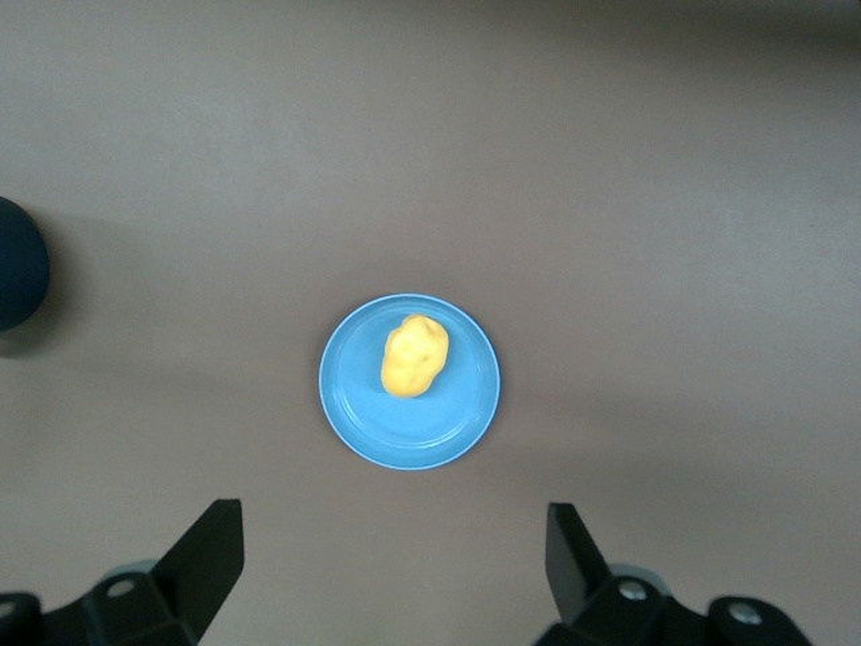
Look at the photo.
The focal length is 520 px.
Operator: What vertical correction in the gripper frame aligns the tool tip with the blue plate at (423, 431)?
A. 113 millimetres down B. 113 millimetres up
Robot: A. 113 millimetres down
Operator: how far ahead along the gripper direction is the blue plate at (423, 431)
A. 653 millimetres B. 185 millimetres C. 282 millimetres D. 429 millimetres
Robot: D. 429 millimetres
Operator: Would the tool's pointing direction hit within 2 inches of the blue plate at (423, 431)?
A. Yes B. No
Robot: B. No
